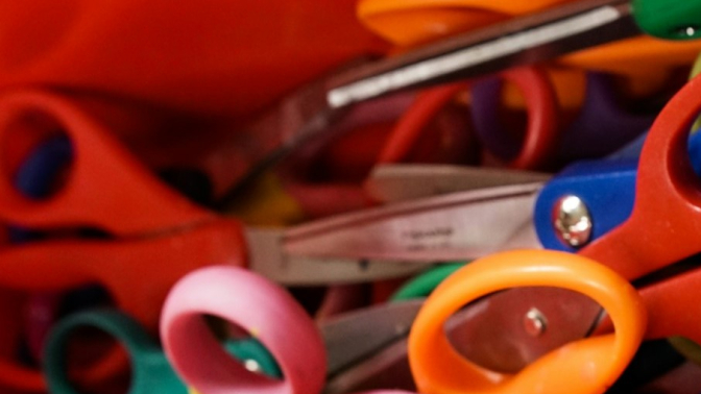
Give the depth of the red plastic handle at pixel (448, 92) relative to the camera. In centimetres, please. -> 29.0 centimetres
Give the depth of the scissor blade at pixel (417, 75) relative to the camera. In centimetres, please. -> 28.3 centimetres
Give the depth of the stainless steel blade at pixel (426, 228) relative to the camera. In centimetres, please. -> 27.3 centimetres
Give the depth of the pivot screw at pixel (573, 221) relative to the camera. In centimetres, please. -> 24.7 centimetres
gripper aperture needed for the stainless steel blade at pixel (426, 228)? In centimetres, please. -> 1.3 centimetres
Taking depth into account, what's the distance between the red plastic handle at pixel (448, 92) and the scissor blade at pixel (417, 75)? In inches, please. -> 0.4 inches
